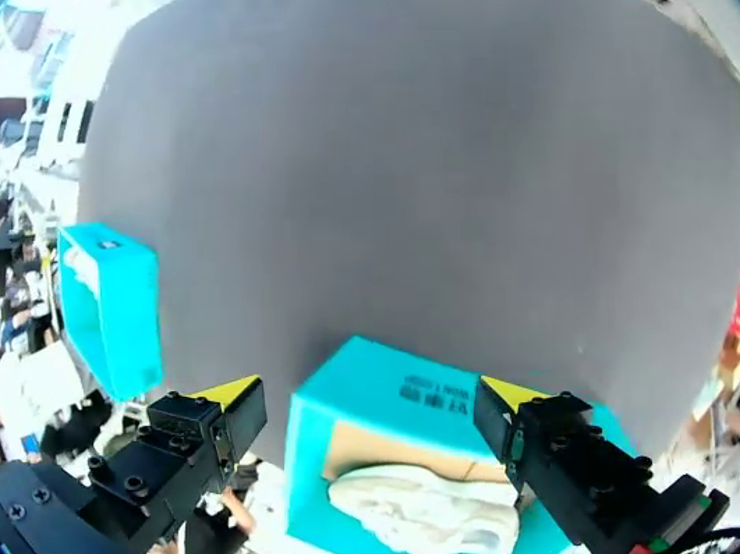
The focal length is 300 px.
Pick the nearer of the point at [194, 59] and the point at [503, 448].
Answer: The point at [503, 448].
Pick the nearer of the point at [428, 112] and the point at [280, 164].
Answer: The point at [428, 112].
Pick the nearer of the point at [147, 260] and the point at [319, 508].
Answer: The point at [319, 508].
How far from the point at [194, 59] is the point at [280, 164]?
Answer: 34.8 centimetres.
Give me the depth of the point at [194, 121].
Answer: 38.4 centimetres.
